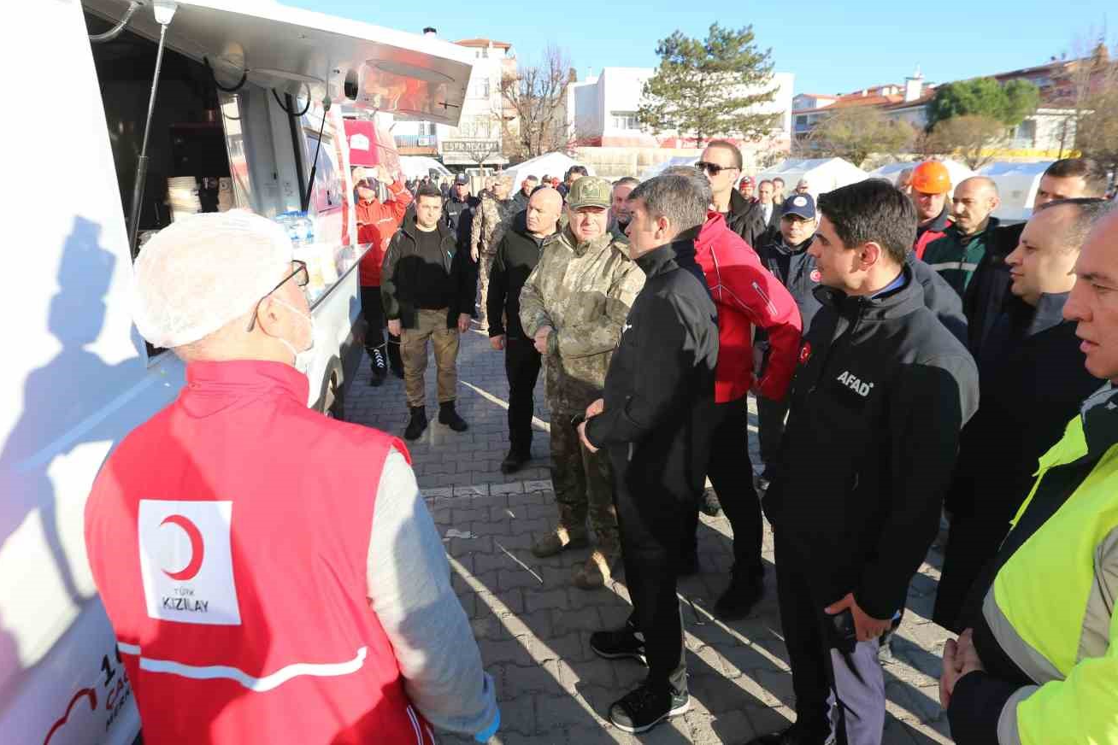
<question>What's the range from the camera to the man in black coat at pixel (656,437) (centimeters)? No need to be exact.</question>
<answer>221 centimeters.</answer>
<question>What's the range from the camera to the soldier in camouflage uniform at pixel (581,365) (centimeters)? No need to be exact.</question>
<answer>310 centimeters.</answer>
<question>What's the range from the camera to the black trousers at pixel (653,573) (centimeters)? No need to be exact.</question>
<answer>226 centimeters.</answer>
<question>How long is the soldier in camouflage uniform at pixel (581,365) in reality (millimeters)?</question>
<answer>1795 millimeters.</answer>
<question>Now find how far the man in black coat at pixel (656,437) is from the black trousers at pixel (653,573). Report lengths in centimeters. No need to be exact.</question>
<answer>44 centimeters.</answer>
